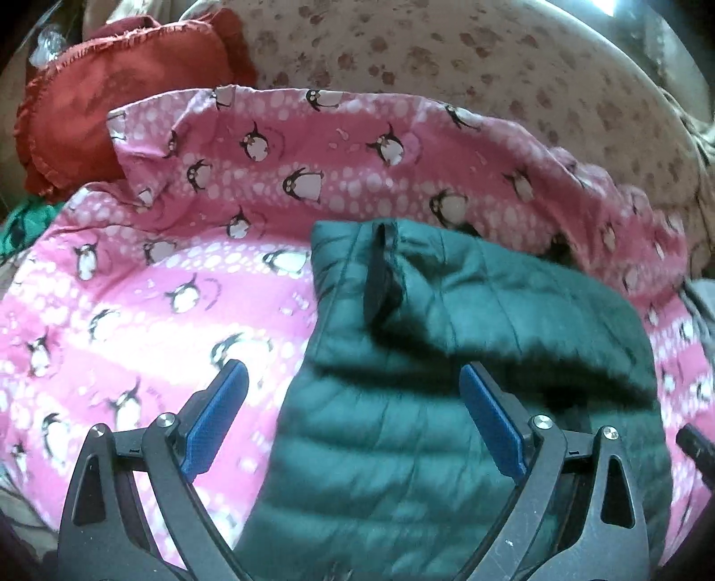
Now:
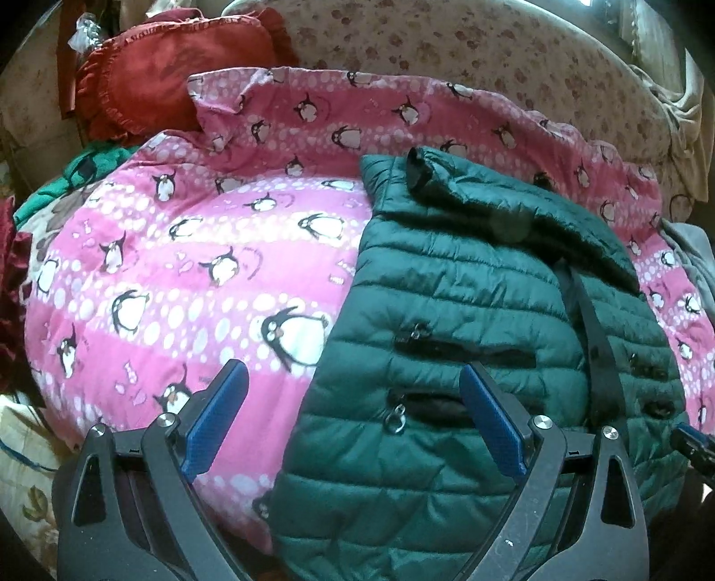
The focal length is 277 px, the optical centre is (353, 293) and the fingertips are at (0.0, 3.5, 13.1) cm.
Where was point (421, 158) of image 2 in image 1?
[389, 259]
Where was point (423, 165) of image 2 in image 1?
[390, 279]
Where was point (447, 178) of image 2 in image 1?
[427, 305]
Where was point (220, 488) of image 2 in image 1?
out of view
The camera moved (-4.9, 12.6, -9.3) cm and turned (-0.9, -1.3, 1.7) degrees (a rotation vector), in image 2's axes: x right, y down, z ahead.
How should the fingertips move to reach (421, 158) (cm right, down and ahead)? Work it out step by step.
Match in image 1: (389, 259)
Lens distortion: too large to triangulate
Depth by eye ≈ 28.1 cm
Right of the camera ≈ 7.7 cm
Down from the camera ≈ -15.3 cm
From the fingertips = (right, down, depth) − fingertips = (7.7, -15.3, 28.1) − (0.0, 3.5, 13.1) = (7.7, -18.8, 15.0) cm
Would the fingertips close on that exact spot? no
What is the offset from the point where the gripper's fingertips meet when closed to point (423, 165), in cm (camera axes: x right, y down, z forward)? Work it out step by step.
Match in image 1: (390, 279)
Lens distortion: too large to triangulate
Depth by eye ≈ 27.5 cm
Right of the camera ≈ 7.6 cm
Down from the camera ≈ -14.1 cm
From the fingertips = (right, down, depth) − fingertips = (7.6, -14.1, 27.5) − (0.0, 3.5, 13.1) = (7.6, -17.6, 14.4) cm
Would the fingertips close on that exact spot? no
